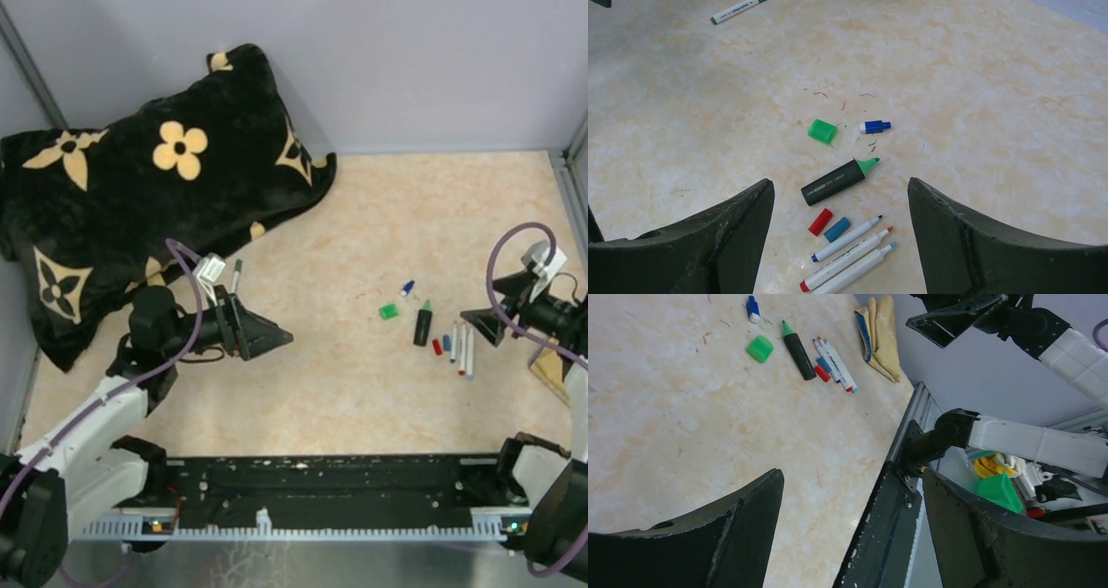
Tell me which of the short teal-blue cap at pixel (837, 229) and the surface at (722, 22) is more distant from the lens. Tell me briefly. My answer is the surface at (722, 22).
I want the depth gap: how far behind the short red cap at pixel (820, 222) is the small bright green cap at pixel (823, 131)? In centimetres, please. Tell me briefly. 4.7 cm farther.
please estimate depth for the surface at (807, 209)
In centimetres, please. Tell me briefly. 30.8 cm from the camera.
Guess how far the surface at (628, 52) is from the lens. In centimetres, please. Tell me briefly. 45.4 cm.
